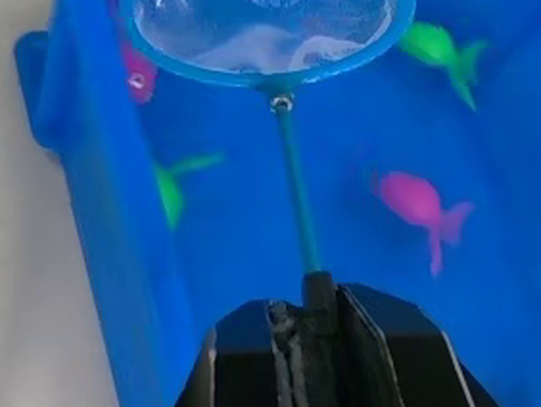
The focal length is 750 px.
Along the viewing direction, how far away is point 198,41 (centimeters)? 20 cm
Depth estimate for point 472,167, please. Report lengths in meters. 0.30 m
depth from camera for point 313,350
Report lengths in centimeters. 8 cm
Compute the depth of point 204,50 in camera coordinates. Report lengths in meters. 0.19 m
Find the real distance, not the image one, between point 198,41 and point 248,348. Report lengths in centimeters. 14 cm
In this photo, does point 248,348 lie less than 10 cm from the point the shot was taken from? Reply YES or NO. YES
